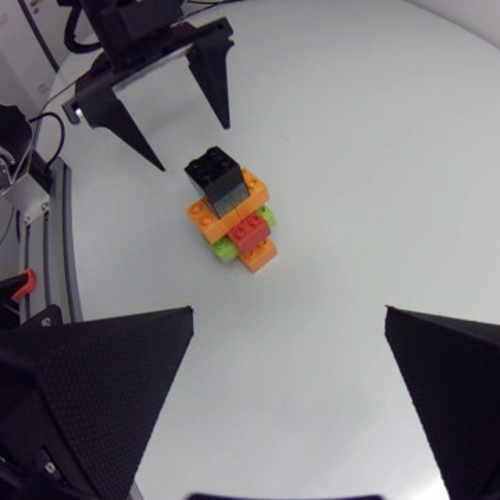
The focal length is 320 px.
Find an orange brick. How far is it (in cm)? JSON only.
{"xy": [254, 259], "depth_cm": 28.6}
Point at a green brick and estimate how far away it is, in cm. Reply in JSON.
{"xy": [264, 210], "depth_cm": 28.6}
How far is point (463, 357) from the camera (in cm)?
6.3
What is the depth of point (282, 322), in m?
0.27
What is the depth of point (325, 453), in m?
0.21
